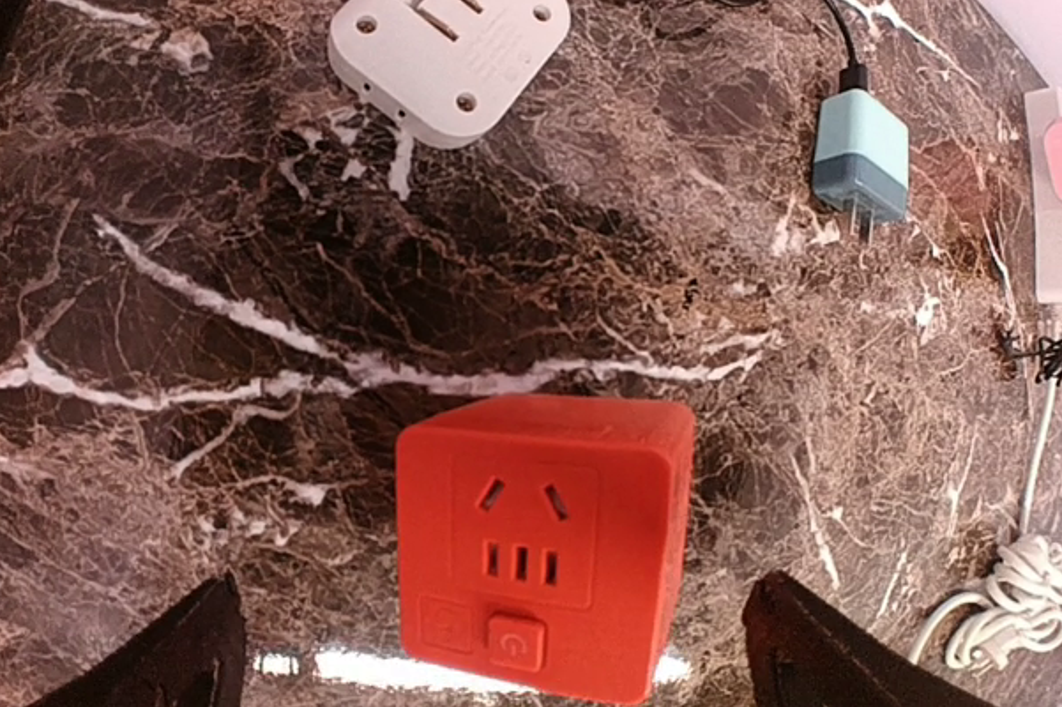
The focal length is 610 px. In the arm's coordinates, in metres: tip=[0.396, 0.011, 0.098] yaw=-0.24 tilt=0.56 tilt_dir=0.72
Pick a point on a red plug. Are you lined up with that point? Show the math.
Red plug: pixel (545, 504)
Where the gripper would land: (460, 568)
Error right in the picture ≈ 0.015 m
Error up in the picture ≈ 0.015 m
Picture right, in the arm's axes = (cos(yaw), sin(yaw)) = (cos(-0.24), sin(-0.24)) = (0.971, -0.238)
Picture up, in the arm's axes = (-sin(yaw), cos(yaw)) = (0.238, 0.971)
Move = error right × picture right + error up × picture up = 0.015 × (0.971, -0.238) + 0.015 × (0.238, 0.971) = (0.018, 0.011) m
Goal = tip + move = (0.396, 0.011) + (0.018, 0.011) = (0.414, 0.022) m
Length of the move = √(0.018² + 0.011²) = 0.021 m
Lined up (within 0.02 m)? 0.021 ≥ 0.02, so no
